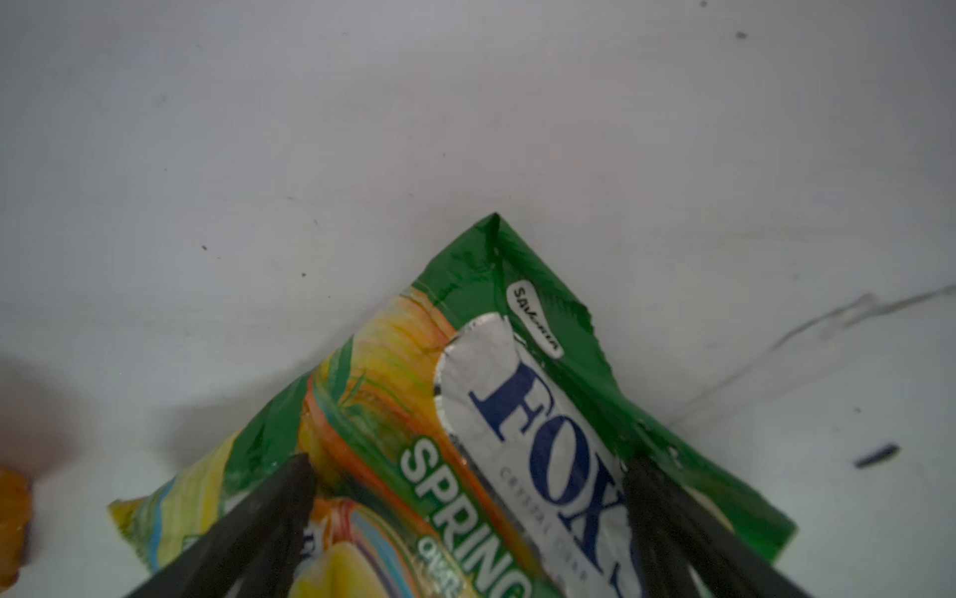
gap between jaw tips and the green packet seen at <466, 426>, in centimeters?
3

